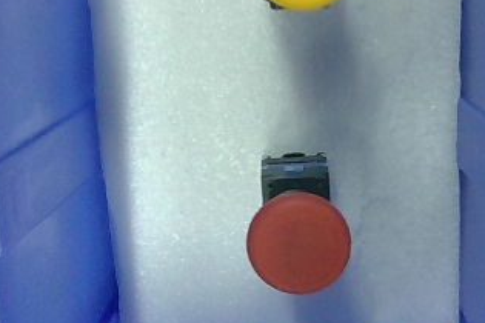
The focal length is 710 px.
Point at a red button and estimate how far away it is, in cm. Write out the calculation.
Pixel: (299, 240)
Endpoints: (247, 243), (350, 243)
Apparent size = 350 - 247 = 103 px
Actual size: about 3.7 cm
Depth = focal length * actual size / apparent size = 710 * 3.7 / 103 = 25.5 cm
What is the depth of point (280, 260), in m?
0.260
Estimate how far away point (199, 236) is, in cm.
33.4
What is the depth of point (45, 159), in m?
0.273
